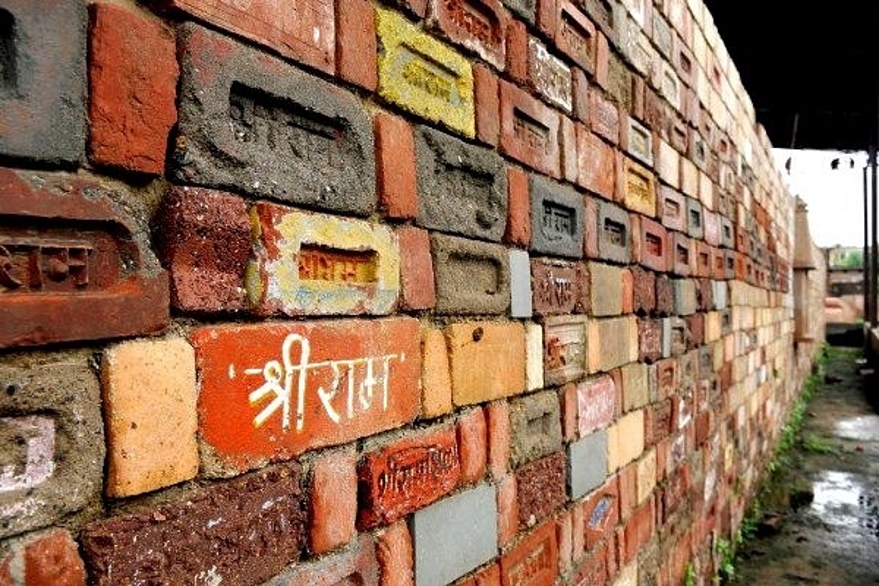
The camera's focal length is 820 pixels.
sensor-to-brick with yellow paint at [424, 75] distance	93.1 centimetres
the orange brick at [150, 415] width	7.1 centimetres
nearer to lens (the grey brick at [460, 186] / the orange brick at [150, 415])	The orange brick
distance from camera to the engraved brick at [302, 386]	77.0 centimetres
